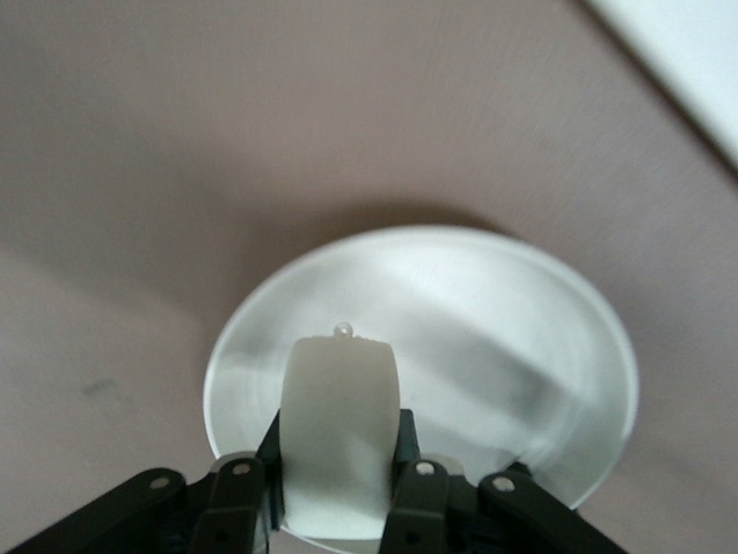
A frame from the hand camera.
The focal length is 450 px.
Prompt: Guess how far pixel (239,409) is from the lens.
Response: 209 millimeters

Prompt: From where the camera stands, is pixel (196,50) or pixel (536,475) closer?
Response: Pixel (196,50)

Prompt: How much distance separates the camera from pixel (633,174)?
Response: 180 millimeters

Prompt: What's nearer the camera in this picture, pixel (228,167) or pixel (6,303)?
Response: Pixel (228,167)

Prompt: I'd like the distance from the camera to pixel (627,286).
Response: 201 millimeters

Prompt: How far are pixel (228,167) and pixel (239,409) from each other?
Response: 110 millimeters

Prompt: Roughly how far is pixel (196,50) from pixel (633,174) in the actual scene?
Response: 175 millimeters

